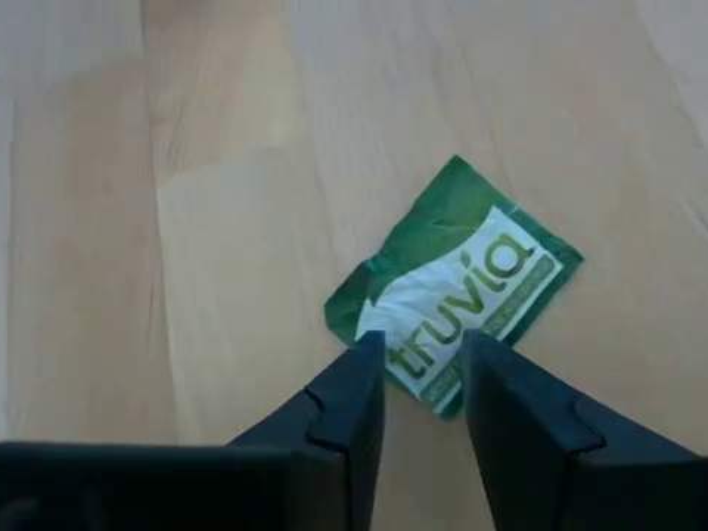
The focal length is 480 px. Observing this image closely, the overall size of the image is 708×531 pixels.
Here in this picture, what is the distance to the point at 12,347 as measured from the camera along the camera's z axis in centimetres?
12.1

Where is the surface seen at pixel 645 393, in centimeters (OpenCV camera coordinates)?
(5.7, 2.5, 9.1)

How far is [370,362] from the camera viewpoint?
0.09 m

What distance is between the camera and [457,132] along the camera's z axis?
113 mm

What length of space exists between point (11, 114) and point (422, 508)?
0.15 metres

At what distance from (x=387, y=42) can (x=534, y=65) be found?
38 millimetres

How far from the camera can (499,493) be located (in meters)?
0.08

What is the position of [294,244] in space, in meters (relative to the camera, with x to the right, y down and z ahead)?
(-0.014, -0.005, 0.114)

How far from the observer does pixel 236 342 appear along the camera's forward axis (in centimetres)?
11.0

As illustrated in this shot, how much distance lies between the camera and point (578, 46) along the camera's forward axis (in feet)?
0.37

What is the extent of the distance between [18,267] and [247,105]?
7.4 cm

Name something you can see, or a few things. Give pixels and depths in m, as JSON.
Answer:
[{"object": "green-and-white packet", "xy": [457, 301], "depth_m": 0.101}]

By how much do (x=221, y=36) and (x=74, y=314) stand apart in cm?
8.5

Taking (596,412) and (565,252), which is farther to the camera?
(565,252)

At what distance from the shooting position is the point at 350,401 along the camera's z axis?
71 millimetres

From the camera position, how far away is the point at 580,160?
0.348 ft

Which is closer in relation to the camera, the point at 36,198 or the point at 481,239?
the point at 481,239
